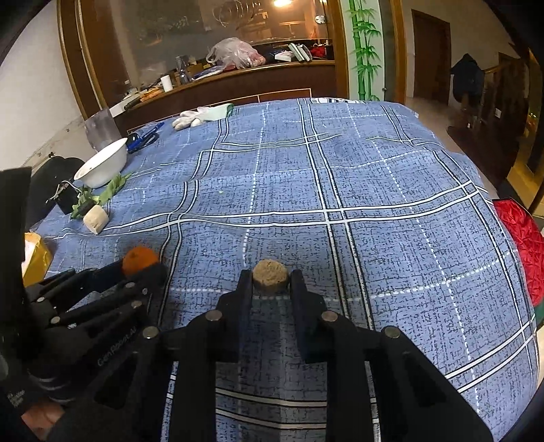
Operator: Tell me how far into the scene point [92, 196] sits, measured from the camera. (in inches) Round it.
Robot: 12 in
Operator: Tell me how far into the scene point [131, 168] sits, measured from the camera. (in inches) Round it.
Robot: 14 in
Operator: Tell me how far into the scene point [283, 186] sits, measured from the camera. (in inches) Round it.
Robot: 9 in
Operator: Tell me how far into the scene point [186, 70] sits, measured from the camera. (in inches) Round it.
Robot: 29 in
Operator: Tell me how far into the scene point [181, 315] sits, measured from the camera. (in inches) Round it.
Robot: 5 in
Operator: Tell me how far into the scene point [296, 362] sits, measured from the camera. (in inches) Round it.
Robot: 4 in
